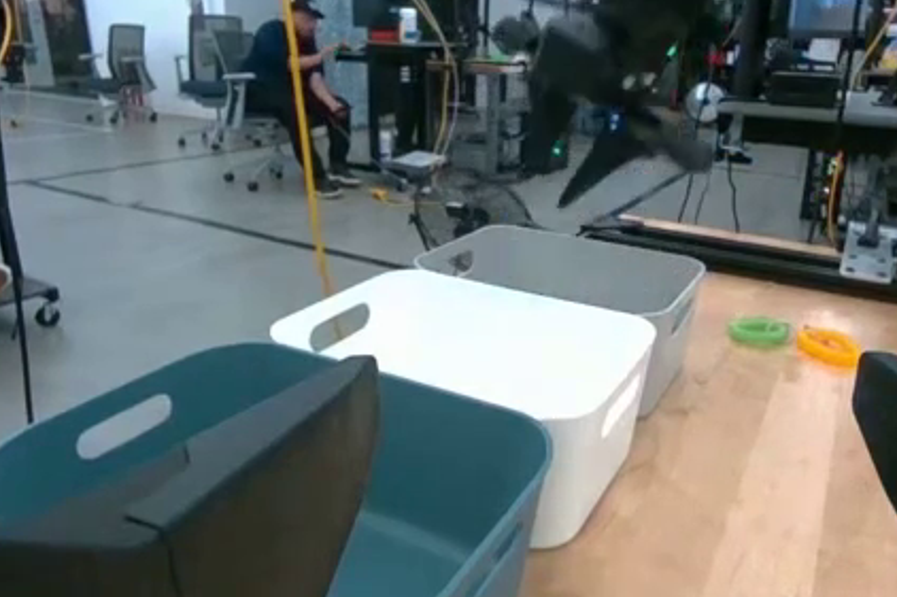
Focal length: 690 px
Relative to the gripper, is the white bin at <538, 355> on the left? Yep.
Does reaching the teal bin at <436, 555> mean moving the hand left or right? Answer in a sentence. Measured against the claw, the teal bin at <436, 555> lies left.
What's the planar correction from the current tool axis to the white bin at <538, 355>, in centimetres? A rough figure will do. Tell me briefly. The gripper should go 2 cm left and 16 cm down.
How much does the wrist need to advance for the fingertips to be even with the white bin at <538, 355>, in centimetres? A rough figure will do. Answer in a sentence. The forward distance from the fingertips along the tool axis to the white bin at <538, 355> is 30 cm.
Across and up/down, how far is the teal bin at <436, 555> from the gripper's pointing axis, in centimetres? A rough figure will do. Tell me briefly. Move the gripper 6 cm left and 19 cm down.
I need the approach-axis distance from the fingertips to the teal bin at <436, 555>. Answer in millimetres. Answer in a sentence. Along the tool axis, the teal bin at <436, 555> sits beyond the tool tip by 164 mm.
